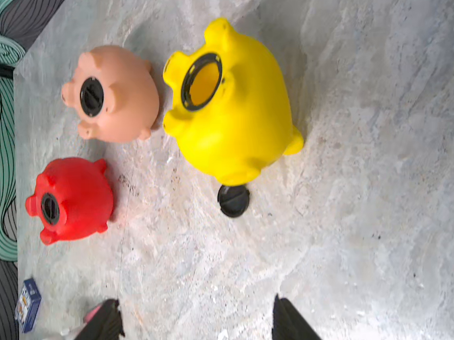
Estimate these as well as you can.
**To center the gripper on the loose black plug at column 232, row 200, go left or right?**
From what I can see, right.

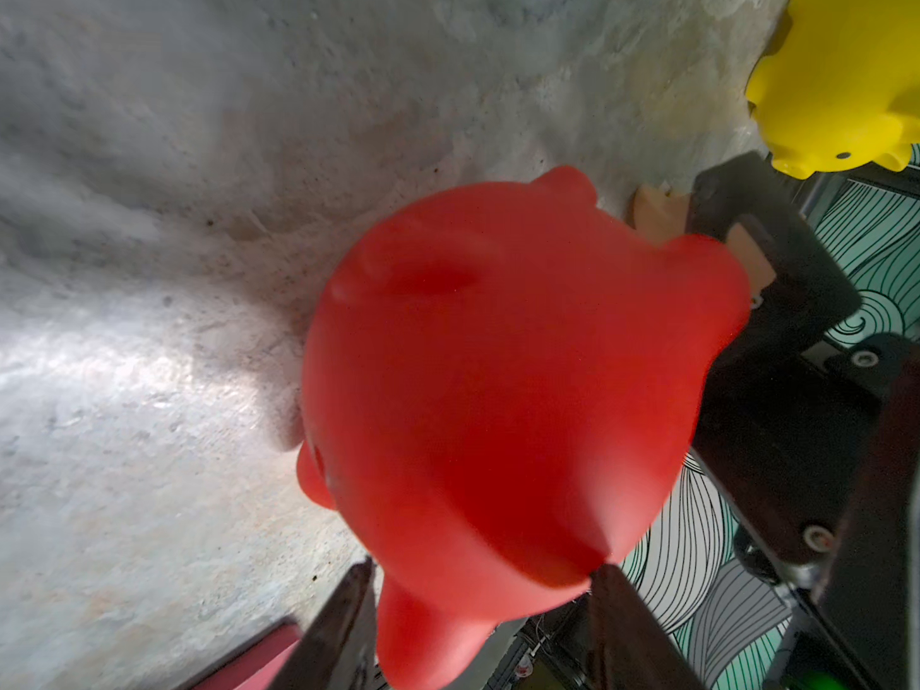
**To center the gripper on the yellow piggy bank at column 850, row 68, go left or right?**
From what I can see, right.

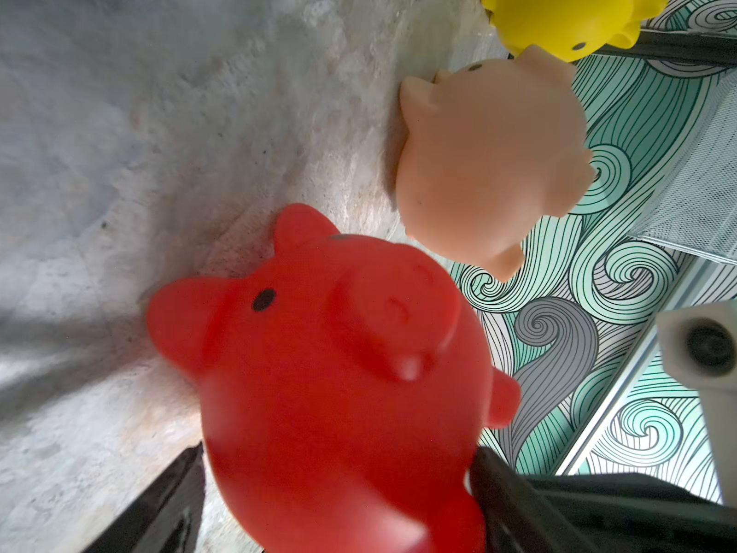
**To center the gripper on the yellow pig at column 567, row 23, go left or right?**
From what I can see, right.

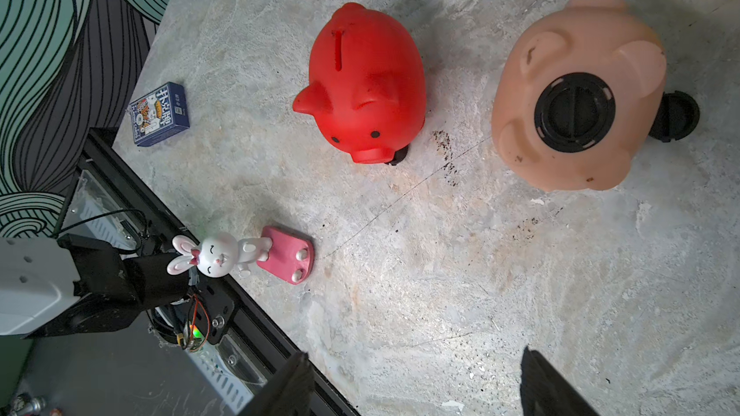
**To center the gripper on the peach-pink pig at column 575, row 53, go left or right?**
From what I can see, right.

